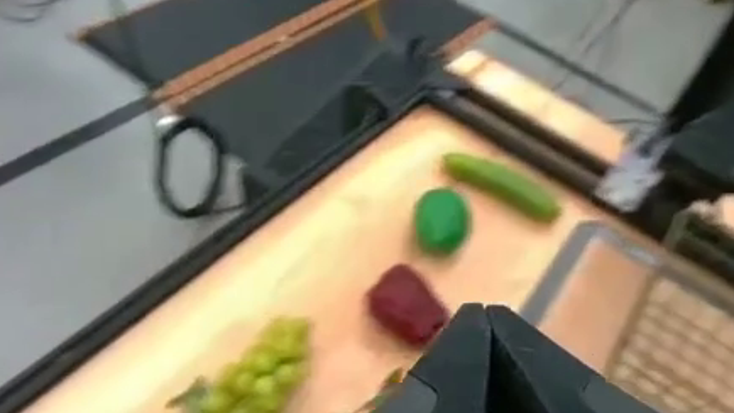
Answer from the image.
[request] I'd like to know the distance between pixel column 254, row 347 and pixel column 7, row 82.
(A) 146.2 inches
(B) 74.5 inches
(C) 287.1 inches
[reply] B
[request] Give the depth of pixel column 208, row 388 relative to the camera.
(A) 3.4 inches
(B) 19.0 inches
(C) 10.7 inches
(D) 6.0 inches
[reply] B
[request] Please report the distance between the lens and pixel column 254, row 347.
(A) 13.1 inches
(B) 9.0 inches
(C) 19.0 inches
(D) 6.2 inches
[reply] C
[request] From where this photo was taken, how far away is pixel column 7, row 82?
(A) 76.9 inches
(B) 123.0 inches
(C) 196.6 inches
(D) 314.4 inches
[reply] A
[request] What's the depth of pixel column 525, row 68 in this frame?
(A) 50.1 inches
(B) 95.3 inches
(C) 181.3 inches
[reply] B
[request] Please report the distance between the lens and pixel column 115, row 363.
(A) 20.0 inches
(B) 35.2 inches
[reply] A
